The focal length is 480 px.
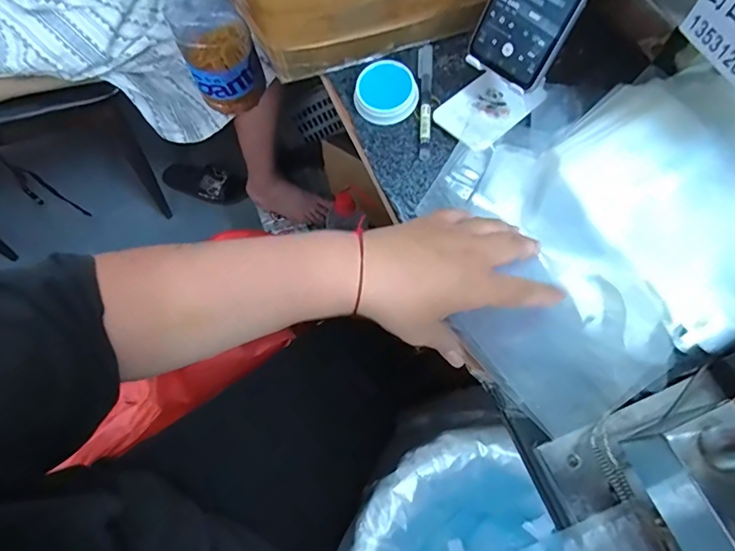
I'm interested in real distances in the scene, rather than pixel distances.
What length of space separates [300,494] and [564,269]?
40.4cm

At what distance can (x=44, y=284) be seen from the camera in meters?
0.298

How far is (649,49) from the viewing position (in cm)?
53.4

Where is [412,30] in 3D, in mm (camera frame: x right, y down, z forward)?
(46, -250, 491)

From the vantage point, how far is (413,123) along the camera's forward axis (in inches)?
18.83

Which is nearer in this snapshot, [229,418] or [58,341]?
[58,341]

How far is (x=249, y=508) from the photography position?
0.557 meters

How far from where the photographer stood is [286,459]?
22.90 inches

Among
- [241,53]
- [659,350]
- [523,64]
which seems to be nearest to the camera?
[659,350]

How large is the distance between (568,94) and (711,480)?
14.82 inches

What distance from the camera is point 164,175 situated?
1.255 metres

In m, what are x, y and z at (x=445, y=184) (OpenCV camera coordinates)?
(0.073, -0.085, 0.448)

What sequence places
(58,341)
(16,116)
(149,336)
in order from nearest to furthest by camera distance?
(58,341) < (149,336) < (16,116)

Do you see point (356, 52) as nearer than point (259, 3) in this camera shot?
No

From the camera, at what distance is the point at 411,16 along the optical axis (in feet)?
1.557

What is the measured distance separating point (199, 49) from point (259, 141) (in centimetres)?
44.0

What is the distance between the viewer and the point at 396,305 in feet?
1.065

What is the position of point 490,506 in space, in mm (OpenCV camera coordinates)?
(134, 253, 524)

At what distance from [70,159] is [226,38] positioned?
2.291 feet

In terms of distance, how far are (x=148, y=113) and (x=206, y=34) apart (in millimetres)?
321

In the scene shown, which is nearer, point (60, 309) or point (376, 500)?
point (60, 309)

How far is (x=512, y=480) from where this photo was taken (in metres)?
0.525

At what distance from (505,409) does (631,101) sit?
0.308 meters
